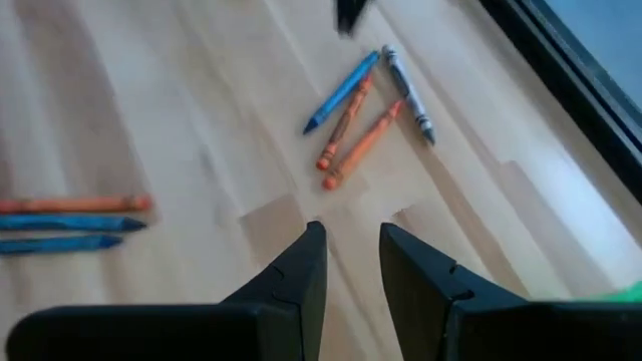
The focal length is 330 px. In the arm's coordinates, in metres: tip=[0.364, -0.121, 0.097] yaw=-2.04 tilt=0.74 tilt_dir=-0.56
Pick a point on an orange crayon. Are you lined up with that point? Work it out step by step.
Orange crayon: pixel (337, 174)
Going straight down, the gripper lands at: (328, 270)
Gap right in the picture: about 0.005 m
Gap up in the picture: about 0.063 m
Picture right, in the arm's axes = (cos(yaw), sin(yaw)) = (cos(-2.04), sin(-2.04)) = (-0.452, -0.892)
Picture up, in the arm's axes = (-sin(yaw), cos(yaw)) = (0.892, -0.452)
Move = gap right * picture right + gap up * picture up = 0.005 * (-0.452, -0.892) + 0.063 * (0.892, -0.452) = (0.054, -0.033) m
Goal = tip + move = (0.364, -0.121) + (0.054, -0.033) = (0.418, -0.154) m
Length of the move = sqrt(0.054^2 + (-0.033)^2) = 0.063 m
Lined up (within 0.02 m)? 0.063 >= 0.02, so no
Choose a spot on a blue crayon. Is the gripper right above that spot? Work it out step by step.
Blue crayon: pixel (348, 84)
Going straight down, the gripper lands at: (328, 270)
Gap right in the picture: about 0.014 m
Gap up in the picture: about 0.137 m
Picture right, in the arm's axes = (cos(yaw), sin(yaw)) = (cos(-2.04), sin(-2.04)) = (-0.452, -0.892)
Picture up, in the arm's axes = (-sin(yaw), cos(yaw)) = (0.892, -0.452)
Move = gap right * picture right + gap up * picture up = 0.014 * (-0.452, -0.892) + 0.137 * (0.892, -0.452) = (0.116, -0.074) m
Goal = tip + move = (0.364, -0.121) + (0.116, -0.074) = (0.480, -0.195) m
Length of the move = sqrt(0.116^2 + (-0.074)^2) = 0.138 m
Lined up (within 0.02 m)? 0.138 >= 0.02, so no
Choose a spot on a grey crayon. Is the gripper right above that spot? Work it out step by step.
Grey crayon: pixel (404, 85)
Going straight down, the gripper lands at: (328, 270)
Gap right in the picture: about 0.058 m
Gap up in the picture: about 0.140 m
Picture right, in the arm's axes = (cos(yaw), sin(yaw)) = (cos(-2.04), sin(-2.04)) = (-0.452, -0.892)
Picture up, in the arm's axes = (-sin(yaw), cos(yaw)) = (0.892, -0.452)
Move = gap right * picture right + gap up * picture up = 0.058 * (-0.452, -0.892) + 0.140 * (0.892, -0.452) = (0.099, -0.115) m
Goal = tip + move = (0.364, -0.121) + (0.099, -0.115) = (0.463, -0.236) m
Length of the move = sqrt(0.099^2 + (-0.115)^2) = 0.152 m
Lined up (within 0.02 m)? 0.152 >= 0.02, so no
